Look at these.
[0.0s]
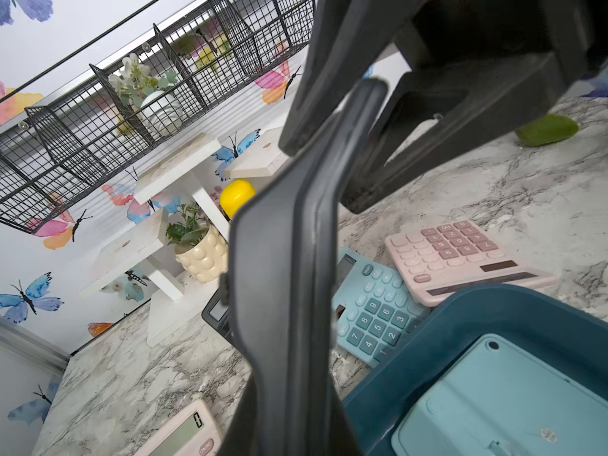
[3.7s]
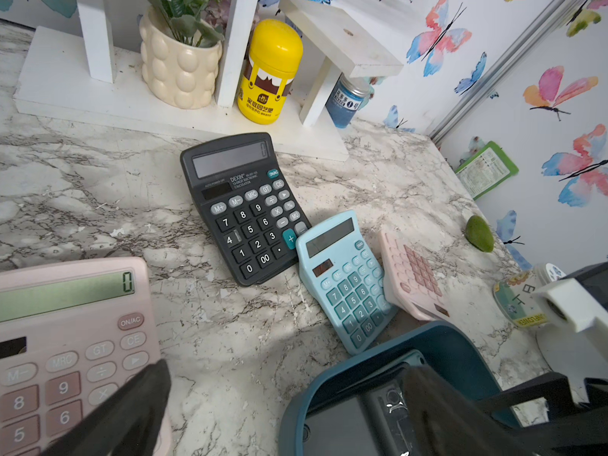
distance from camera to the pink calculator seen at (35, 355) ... 16 cm.
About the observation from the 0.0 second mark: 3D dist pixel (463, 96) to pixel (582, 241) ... 33 cm.
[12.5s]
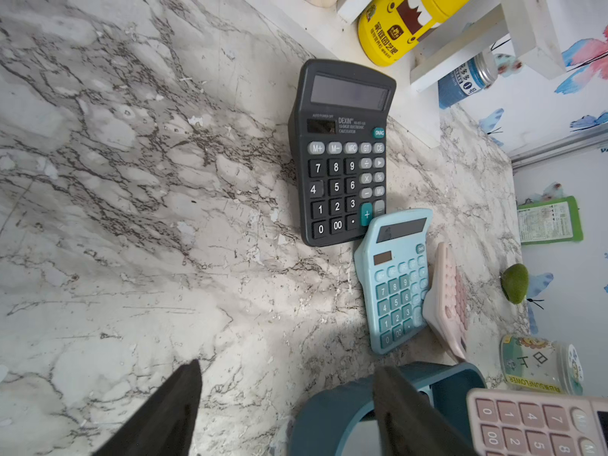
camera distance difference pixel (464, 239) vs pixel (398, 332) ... 18 cm.
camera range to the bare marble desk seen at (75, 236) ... 15 cm.
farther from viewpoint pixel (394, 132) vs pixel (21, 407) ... Pixel (394, 132).
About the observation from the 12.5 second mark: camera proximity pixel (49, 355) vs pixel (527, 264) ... Pixel (49, 355).
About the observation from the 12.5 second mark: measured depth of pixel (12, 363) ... 13 cm.
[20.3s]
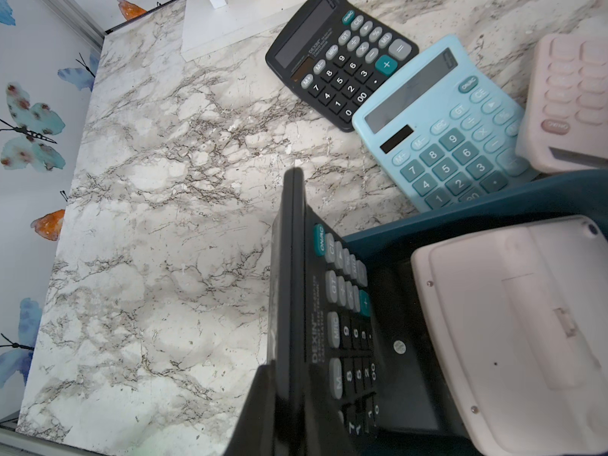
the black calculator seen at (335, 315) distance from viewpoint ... 13 cm.
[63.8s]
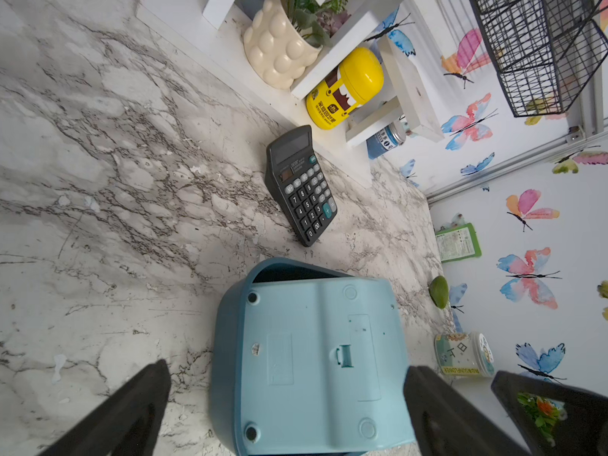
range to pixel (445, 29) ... 49 cm.
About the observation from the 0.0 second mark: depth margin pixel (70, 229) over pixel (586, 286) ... 24 cm.
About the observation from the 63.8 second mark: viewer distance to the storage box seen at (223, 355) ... 20 cm.
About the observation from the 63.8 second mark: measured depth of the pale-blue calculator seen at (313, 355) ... 19 cm.
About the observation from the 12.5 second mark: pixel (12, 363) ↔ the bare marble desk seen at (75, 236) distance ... 7 cm.
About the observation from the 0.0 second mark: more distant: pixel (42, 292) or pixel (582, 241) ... Pixel (42, 292).
